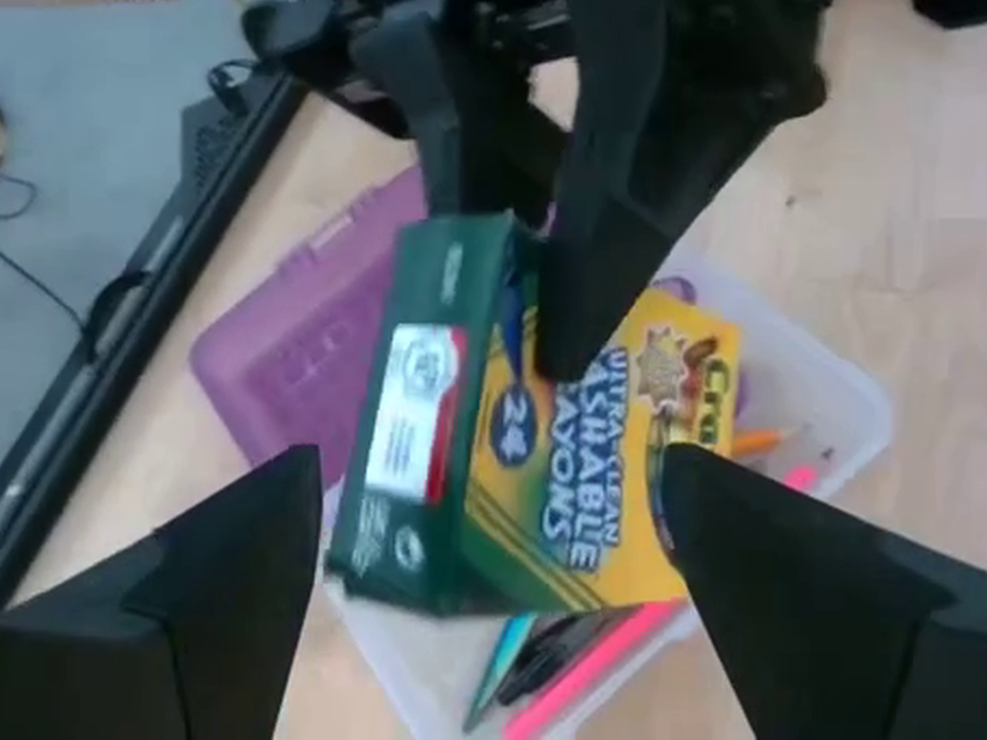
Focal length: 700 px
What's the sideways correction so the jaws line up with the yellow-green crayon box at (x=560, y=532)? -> Around 1.5 cm right.
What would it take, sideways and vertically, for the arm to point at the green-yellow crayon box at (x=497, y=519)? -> The move is 0.1 cm right and 1.5 cm down.
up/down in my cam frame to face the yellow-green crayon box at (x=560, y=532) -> Needs to go down.
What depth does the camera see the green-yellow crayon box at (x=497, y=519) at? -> 12.5 cm from the camera.
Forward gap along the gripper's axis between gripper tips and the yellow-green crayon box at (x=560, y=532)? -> 2.0 cm more.
